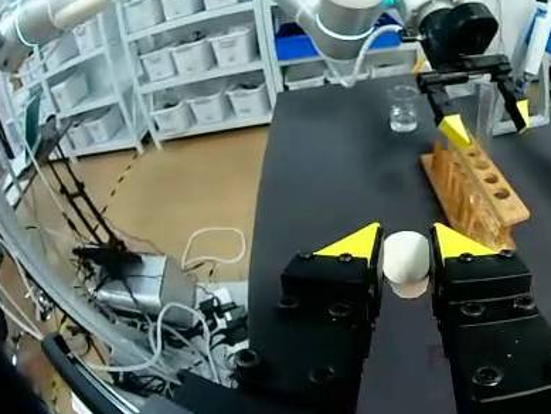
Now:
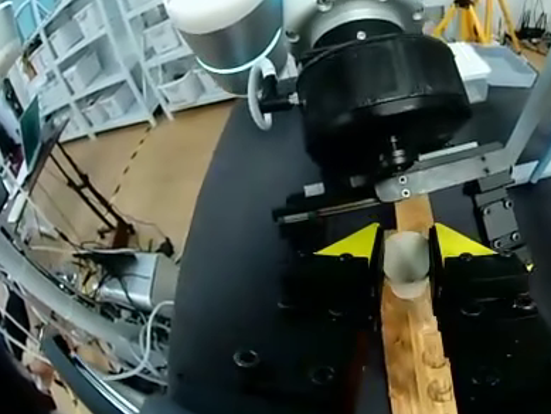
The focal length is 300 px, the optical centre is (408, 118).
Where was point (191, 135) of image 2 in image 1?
[182, 162]
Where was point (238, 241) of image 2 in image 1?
[313, 176]
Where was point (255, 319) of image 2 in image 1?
[342, 219]
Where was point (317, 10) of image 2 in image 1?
[430, 2]
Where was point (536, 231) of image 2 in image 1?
[523, 153]
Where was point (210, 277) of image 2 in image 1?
[291, 202]
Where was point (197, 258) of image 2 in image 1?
[275, 193]
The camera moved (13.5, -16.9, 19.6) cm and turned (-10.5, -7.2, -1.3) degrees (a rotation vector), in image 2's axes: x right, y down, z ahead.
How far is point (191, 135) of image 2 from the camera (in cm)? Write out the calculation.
Match in image 1: (182, 162)
Lens distortion: too large to triangulate
Estimated depth ≈ 173.4 cm
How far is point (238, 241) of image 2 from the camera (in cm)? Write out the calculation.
Match in image 1: (313, 176)
Lens distortion: too large to triangulate
Estimated depth ≈ 34.7 cm
